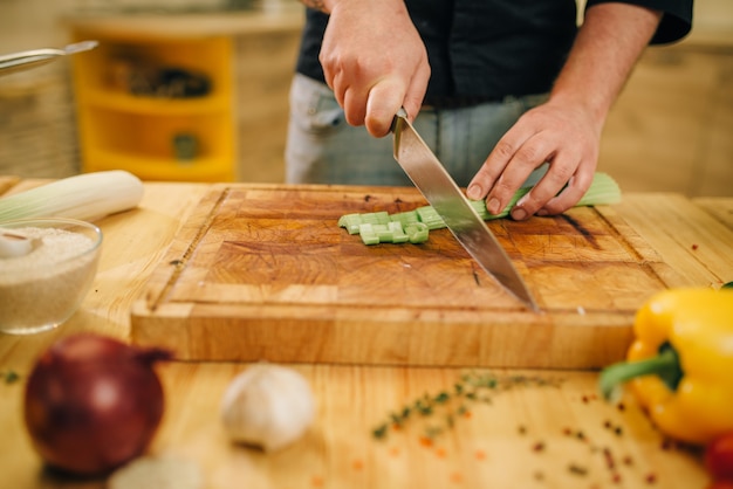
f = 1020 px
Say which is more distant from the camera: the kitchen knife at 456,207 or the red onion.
It would be the kitchen knife.
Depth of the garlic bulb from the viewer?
Close to 56.9 cm.
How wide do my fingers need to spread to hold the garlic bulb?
Something like 5.1 cm.
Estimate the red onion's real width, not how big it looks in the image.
Somewhere near 7.4 cm.
